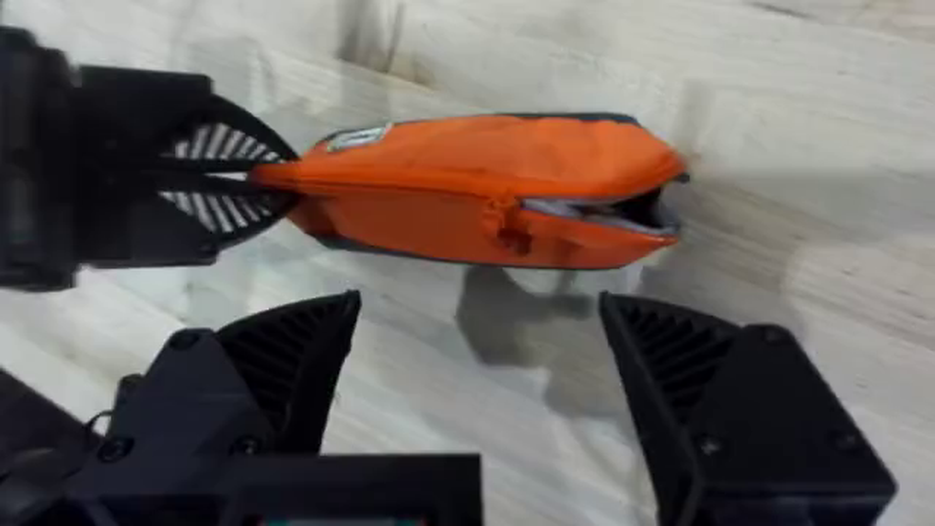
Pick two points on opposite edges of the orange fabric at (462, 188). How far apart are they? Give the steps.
Actual size ≈ 18.6 cm
Endpoints: (260, 182), (637, 194)
Apparent size = √((637 - 260)² + (194 - 182)²) = 377 px
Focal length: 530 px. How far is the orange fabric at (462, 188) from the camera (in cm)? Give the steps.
Depth = focal length × actual size / apparent size = 530 × 18.6 / 377 = 26.1 cm
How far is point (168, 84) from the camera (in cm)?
24.5
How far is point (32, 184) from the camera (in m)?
0.202
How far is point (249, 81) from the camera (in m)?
0.390
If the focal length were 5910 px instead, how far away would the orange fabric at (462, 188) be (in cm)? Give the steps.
Depth = focal length × actual size / apparent size = 5910 × 18.6 / 377 = 291.6 cm
